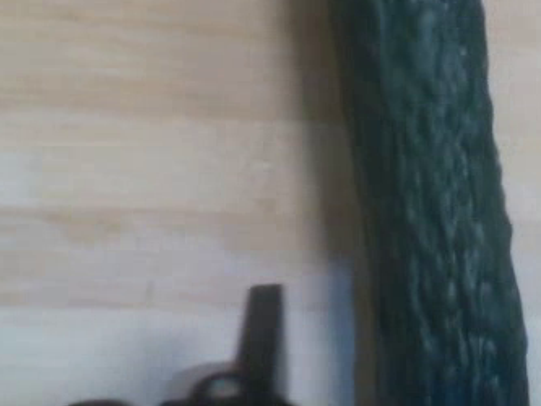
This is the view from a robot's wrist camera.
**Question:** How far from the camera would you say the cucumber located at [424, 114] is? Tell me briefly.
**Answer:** Around 0.211 m.

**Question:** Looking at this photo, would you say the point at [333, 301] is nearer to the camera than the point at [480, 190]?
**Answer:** No

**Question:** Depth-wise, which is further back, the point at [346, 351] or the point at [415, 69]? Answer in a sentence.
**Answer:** The point at [346, 351] is deeper.

